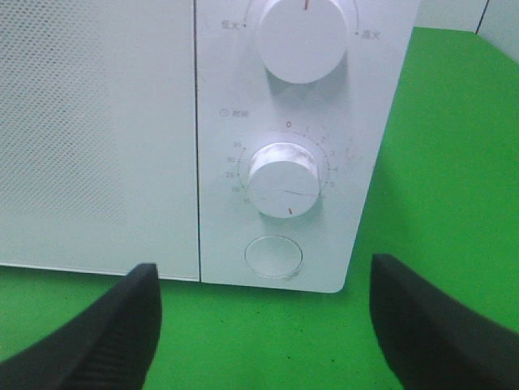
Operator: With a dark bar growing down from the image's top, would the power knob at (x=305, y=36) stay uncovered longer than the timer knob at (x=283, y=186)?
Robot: No
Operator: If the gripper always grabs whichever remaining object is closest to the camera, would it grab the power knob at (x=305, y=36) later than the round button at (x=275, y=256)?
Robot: No
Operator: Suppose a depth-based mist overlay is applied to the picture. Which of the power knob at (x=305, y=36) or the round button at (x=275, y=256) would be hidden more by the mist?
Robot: The round button
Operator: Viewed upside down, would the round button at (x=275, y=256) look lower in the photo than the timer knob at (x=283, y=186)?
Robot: No
